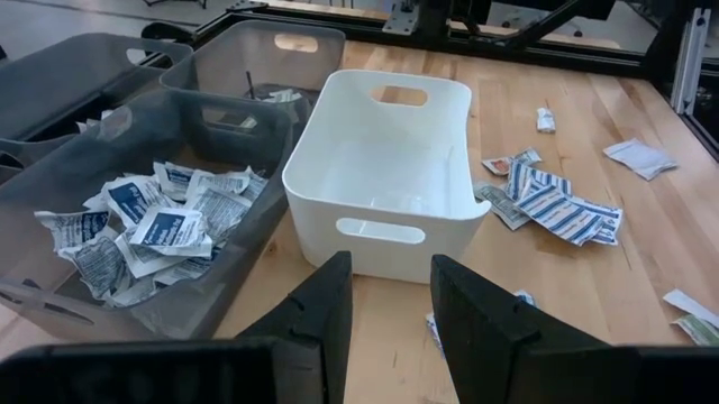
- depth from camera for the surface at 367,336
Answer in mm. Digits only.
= 249
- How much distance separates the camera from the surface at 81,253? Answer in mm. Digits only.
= 229
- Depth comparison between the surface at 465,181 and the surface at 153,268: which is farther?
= surface at 465,181
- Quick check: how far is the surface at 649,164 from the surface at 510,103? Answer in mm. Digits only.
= 180
